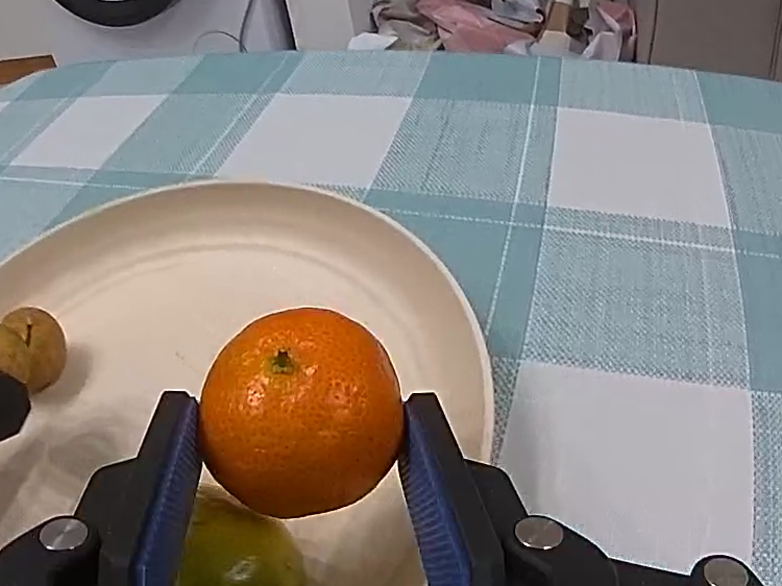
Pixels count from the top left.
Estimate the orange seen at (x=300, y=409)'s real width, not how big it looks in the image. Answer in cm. Around 3.8 centimetres, I'd say.
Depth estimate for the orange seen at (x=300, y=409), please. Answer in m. The orange seen at (x=300, y=409) sits about 0.106 metres away.
